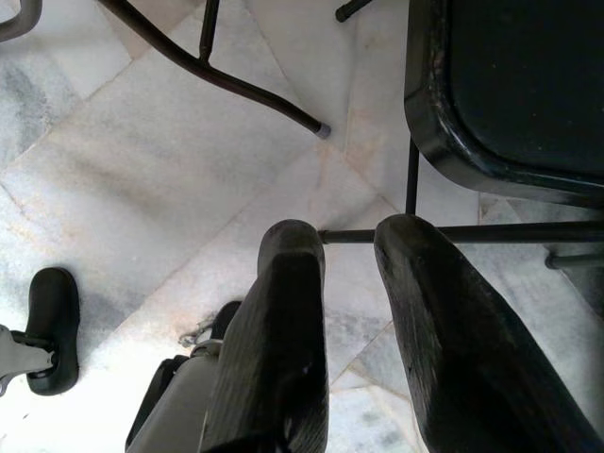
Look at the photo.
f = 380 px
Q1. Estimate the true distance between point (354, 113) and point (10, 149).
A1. around 598 millimetres

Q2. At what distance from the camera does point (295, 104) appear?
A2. around 686 millimetres

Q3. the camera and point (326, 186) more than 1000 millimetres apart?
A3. no

